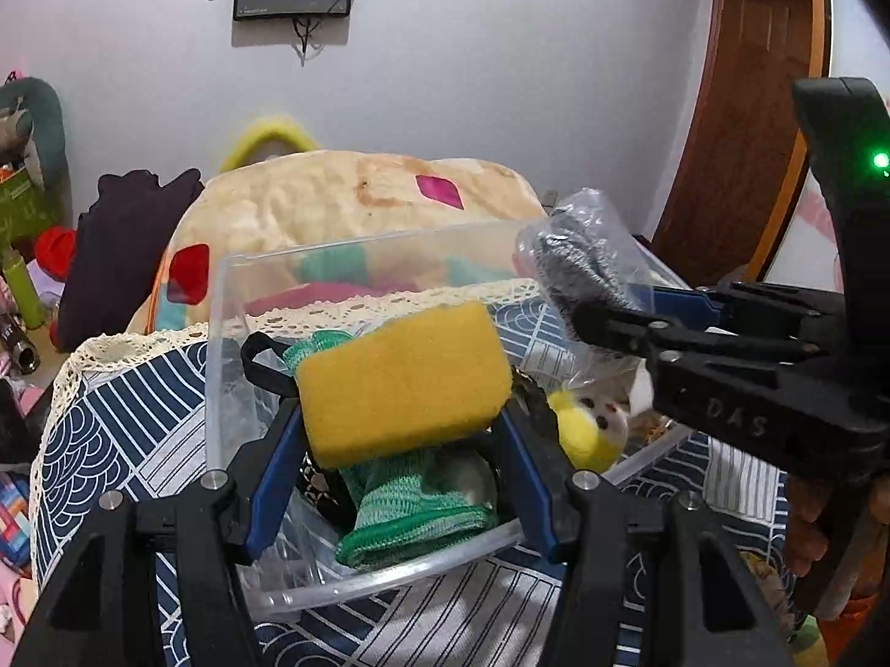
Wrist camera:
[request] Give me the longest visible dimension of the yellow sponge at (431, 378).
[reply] close to 2.4 inches
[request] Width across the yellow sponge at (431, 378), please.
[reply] That'd be about 1.5 inches.
